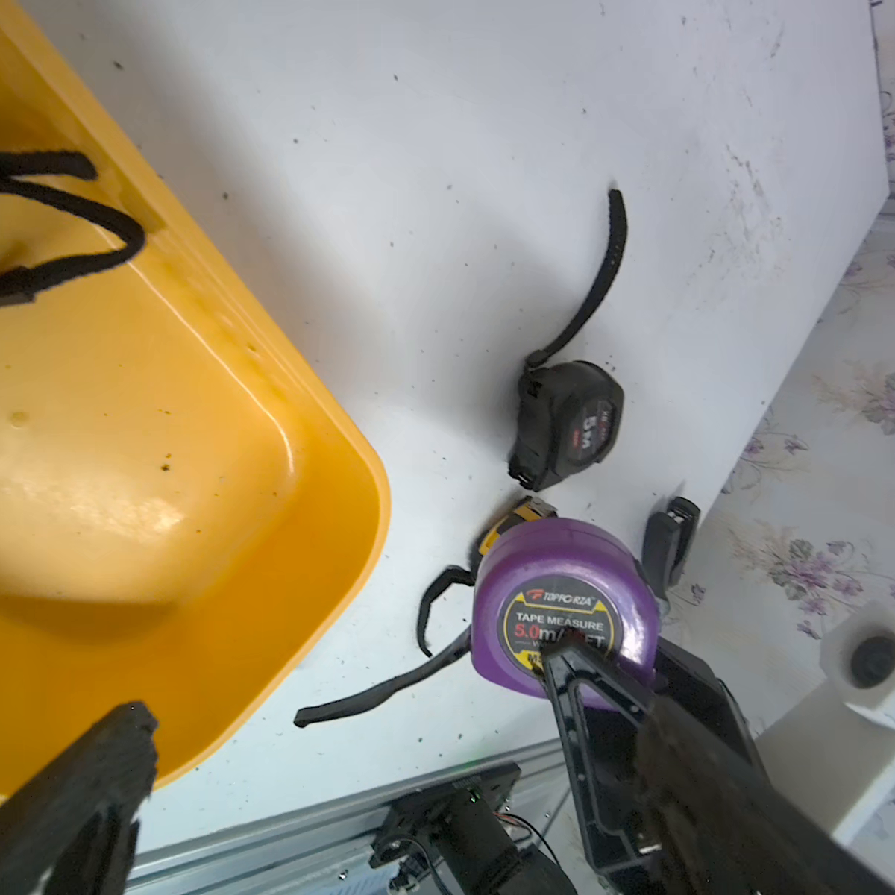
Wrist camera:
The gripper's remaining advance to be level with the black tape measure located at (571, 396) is 221 millimeters.
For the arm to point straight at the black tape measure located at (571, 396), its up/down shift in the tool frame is 26 millimeters down.
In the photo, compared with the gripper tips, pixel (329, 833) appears lower.
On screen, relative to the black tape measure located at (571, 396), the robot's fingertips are lower.
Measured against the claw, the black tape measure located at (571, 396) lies right.
